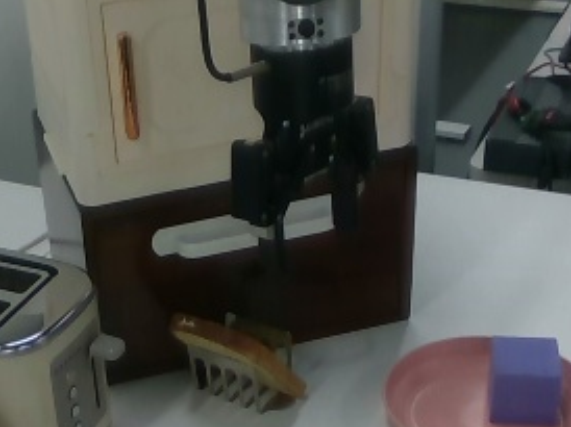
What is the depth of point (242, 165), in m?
0.93
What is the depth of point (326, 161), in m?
0.97
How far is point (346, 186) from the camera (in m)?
1.01
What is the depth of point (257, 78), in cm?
93.7
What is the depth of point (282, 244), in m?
0.96
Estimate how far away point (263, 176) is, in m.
0.92
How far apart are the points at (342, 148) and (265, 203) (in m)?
0.09
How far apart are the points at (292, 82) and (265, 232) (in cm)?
11.6
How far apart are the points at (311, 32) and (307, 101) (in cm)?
5.2
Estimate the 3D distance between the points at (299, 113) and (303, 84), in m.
0.02
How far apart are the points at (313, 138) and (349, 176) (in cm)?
7.9
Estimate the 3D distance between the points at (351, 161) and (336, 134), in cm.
3.4
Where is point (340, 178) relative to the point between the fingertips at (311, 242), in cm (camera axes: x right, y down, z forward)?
2.5, -5.2, 1.3
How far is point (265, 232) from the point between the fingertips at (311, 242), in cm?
6.0
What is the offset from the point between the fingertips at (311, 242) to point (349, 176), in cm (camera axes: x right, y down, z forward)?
3.1, -5.3, 0.6
